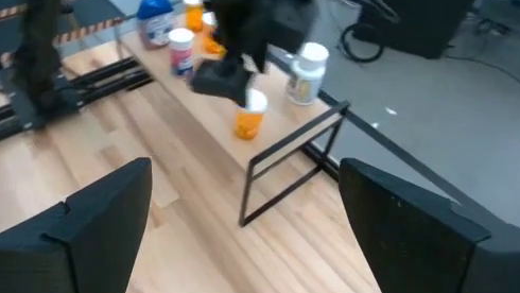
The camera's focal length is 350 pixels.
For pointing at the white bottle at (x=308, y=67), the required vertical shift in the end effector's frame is down.
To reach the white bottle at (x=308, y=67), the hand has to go right.
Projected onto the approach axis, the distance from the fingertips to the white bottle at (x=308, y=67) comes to 413 millimetres.
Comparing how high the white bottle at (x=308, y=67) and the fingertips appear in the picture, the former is higher.
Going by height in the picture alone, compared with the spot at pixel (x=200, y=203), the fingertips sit higher.
